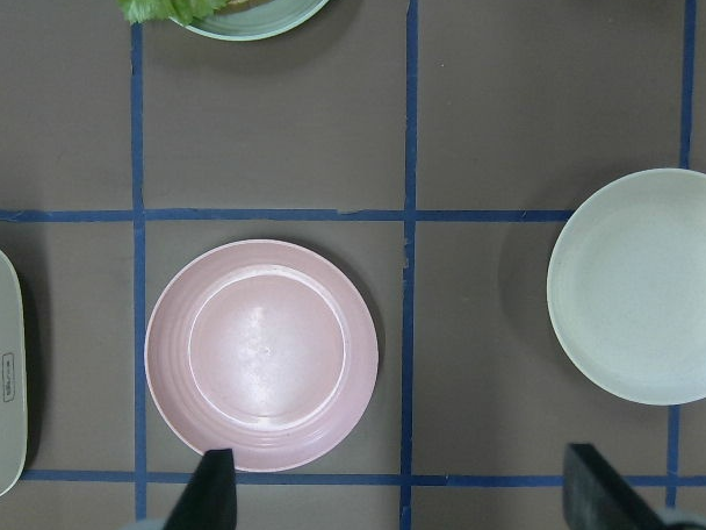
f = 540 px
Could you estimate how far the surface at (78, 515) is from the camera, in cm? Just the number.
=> 50.0
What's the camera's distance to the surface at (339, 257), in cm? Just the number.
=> 48.7
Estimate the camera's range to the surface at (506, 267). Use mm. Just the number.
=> 484
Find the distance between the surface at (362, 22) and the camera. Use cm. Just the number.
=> 47.6
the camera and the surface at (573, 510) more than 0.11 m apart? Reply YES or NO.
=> YES
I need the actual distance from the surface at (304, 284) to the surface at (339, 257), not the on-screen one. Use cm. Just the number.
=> 4.0
